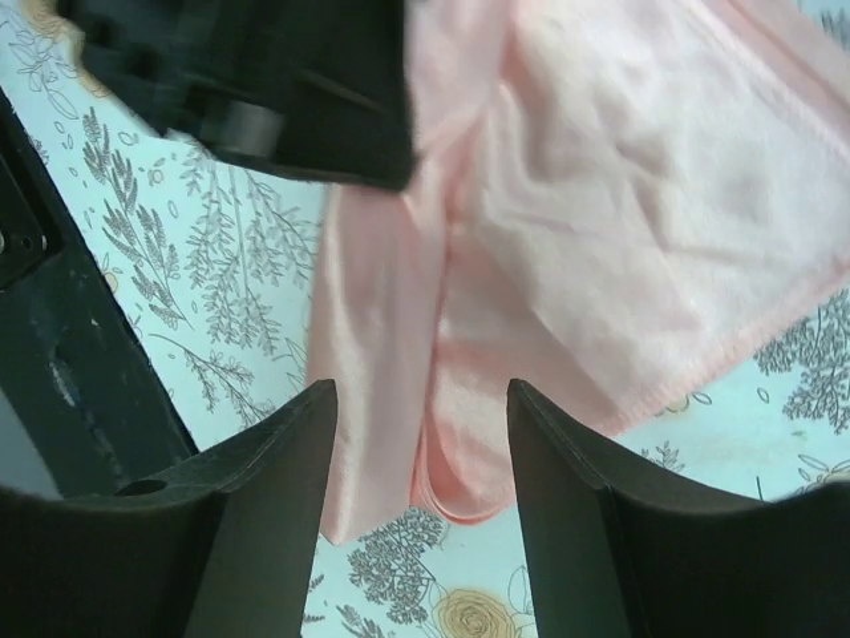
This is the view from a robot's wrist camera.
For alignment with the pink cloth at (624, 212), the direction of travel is right.
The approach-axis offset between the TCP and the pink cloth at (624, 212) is 7 centimeters.
